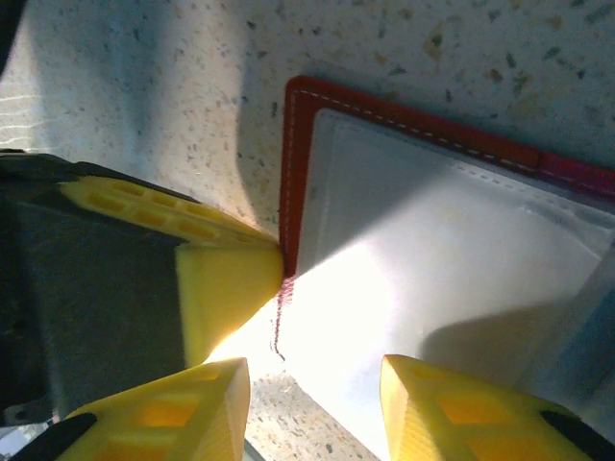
Q: The card holder at (413, 239), left of the hand or right of it? Use a full sentence.
A: With the gripper as reference, the card holder at (413, 239) sits to the right.
Q: What distance separates the card holder at (413, 239) from the camera (cm)? Round it. Use a full sentence.
A: The card holder at (413, 239) is at a depth of 8 cm.
